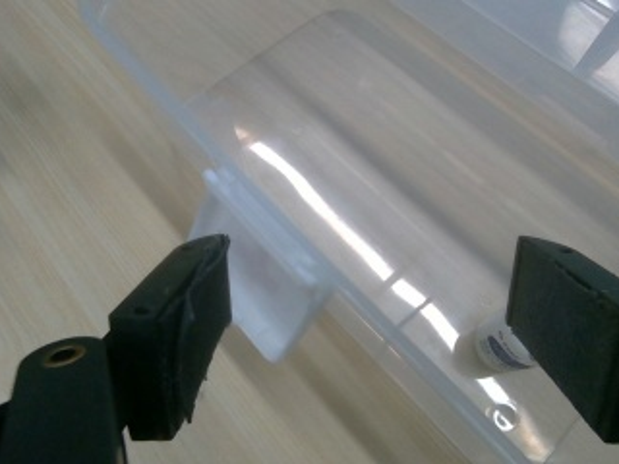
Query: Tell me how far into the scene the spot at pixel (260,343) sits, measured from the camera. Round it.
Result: About 18 cm.
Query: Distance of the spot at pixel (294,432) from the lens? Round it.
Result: About 21 cm.
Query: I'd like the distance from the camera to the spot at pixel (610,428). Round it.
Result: About 7 cm.
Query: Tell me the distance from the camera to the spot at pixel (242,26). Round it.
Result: About 32 cm.
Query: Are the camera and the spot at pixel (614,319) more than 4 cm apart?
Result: Yes.
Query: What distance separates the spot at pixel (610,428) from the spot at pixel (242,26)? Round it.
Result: About 34 cm.
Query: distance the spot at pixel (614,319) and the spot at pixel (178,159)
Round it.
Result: About 26 cm.
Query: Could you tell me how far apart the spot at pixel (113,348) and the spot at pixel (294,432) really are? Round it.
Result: About 17 cm.
